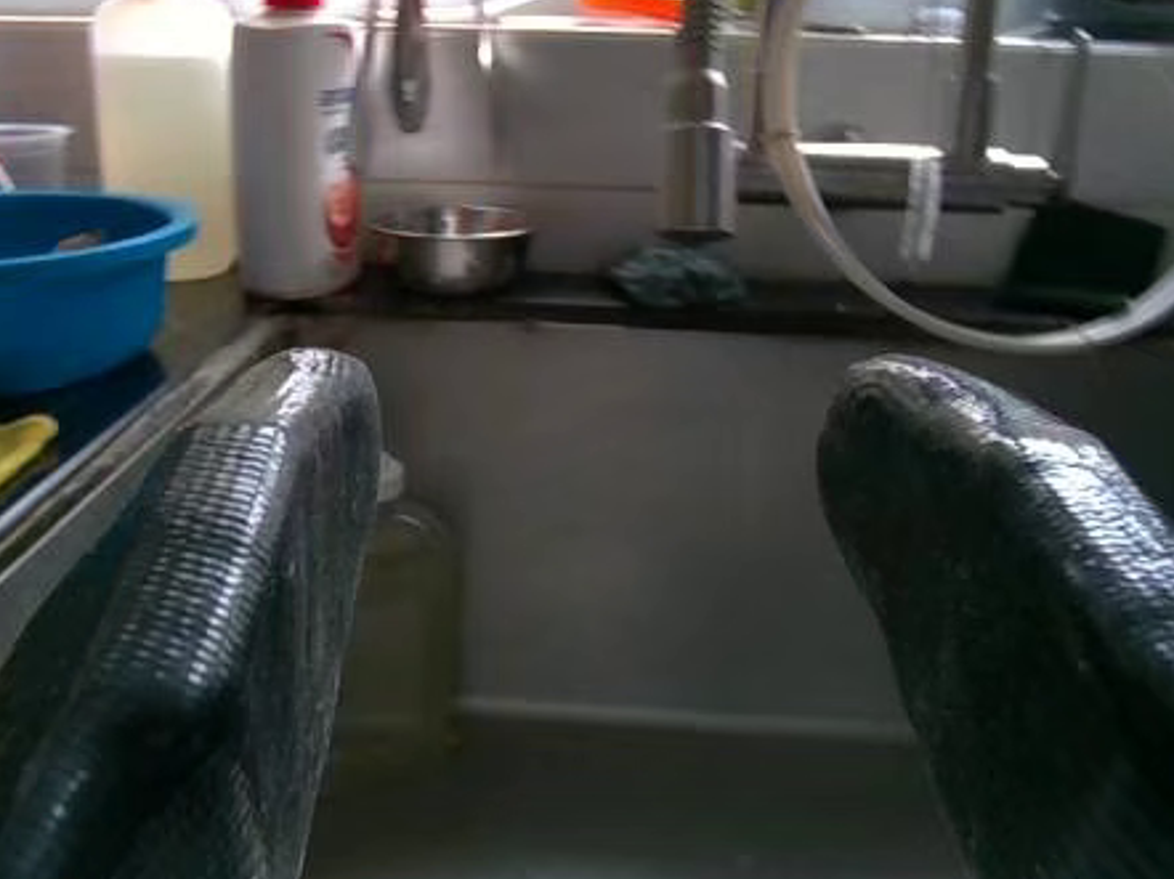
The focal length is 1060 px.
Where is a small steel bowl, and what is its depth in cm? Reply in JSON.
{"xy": [439, 248], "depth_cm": 52.6}
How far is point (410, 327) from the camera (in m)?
0.534
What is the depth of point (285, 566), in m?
0.067
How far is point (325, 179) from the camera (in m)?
0.520
